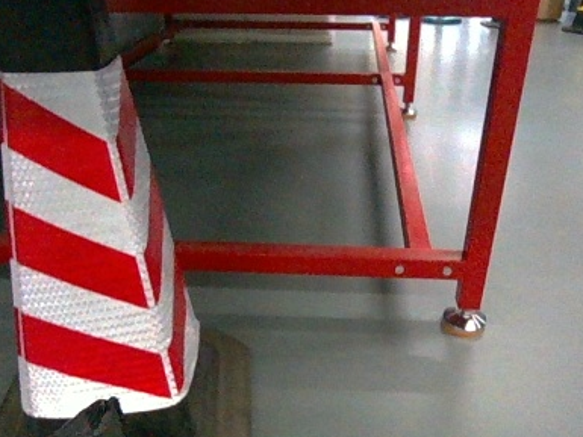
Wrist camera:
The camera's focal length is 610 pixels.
Depth to the spot at pixel [220, 371], please.
92.8cm
Verify: the spot at pixel [480, 315] has smaller depth from the camera than the spot at pixel [400, 194].
yes
Which is the more faraway one, the spot at pixel [508, 35] or the spot at pixel [477, 265]?
the spot at pixel [477, 265]
Between the spot at pixel [140, 316] and the spot at pixel [402, 325], which is nearer the lens?
the spot at pixel [140, 316]
Straight-line distance, the spot at pixel [140, 316] to the spot at pixel [477, 265]?
57.0cm
